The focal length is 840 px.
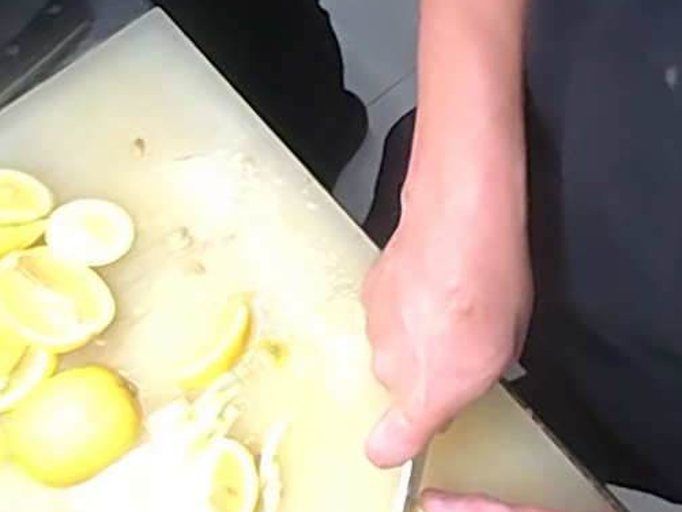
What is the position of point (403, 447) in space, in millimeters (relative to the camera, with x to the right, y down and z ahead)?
(29, 89, 391)

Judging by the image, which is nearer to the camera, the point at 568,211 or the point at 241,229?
the point at 568,211

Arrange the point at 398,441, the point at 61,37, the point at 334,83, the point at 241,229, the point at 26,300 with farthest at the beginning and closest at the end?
the point at 334,83
the point at 61,37
the point at 241,229
the point at 26,300
the point at 398,441

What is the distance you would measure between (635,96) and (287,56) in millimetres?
876

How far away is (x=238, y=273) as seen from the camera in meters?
0.465

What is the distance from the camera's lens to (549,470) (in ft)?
1.474

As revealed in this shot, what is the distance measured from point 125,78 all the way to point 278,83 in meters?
0.634

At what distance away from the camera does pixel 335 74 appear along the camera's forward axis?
124.9 cm

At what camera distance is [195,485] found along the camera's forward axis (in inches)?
16.46

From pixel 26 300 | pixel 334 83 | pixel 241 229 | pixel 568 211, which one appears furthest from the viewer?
pixel 334 83

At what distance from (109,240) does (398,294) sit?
17.8 cm

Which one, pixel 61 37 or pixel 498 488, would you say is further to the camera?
pixel 61 37

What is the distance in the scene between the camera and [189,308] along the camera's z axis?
0.460 metres

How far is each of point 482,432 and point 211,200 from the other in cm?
19.9

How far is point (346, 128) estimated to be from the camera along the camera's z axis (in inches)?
55.23

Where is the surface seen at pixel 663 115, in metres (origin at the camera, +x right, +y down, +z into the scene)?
(0.101, -0.044, 0.263)

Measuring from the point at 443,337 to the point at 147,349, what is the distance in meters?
0.172

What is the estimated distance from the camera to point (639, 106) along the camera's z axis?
27.3cm

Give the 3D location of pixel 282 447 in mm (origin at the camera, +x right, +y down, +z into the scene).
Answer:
(-30, 98, 433)

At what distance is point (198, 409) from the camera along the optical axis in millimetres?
437

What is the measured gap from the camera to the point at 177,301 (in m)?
0.462

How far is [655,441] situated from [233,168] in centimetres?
29.9

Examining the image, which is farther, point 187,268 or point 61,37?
point 61,37
